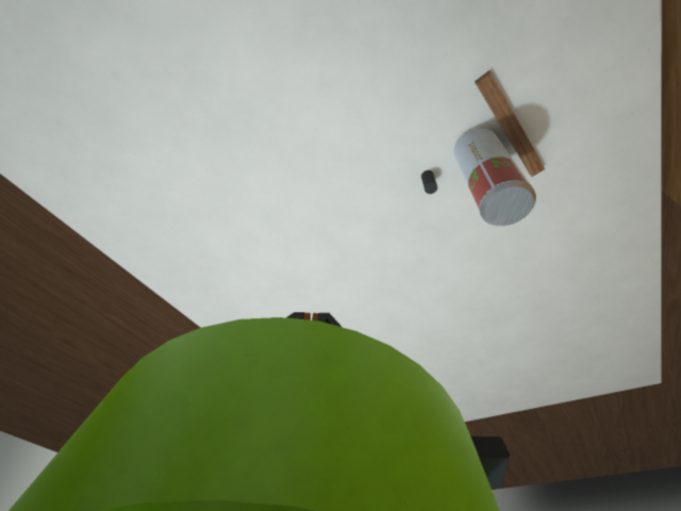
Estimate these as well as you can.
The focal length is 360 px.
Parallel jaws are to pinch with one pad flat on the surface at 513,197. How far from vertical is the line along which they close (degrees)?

0°.

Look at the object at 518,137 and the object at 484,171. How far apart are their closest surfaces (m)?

0.010 meters.

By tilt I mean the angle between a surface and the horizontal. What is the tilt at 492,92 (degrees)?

0°.

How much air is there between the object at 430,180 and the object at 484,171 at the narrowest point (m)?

0.032 meters.

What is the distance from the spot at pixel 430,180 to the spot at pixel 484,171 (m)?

0.095 meters.

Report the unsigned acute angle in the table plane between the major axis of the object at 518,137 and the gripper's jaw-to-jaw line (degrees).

48°.

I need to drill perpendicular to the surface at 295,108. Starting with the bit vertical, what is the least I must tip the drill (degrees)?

0°.

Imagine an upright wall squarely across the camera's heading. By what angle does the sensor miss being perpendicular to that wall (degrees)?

41°.

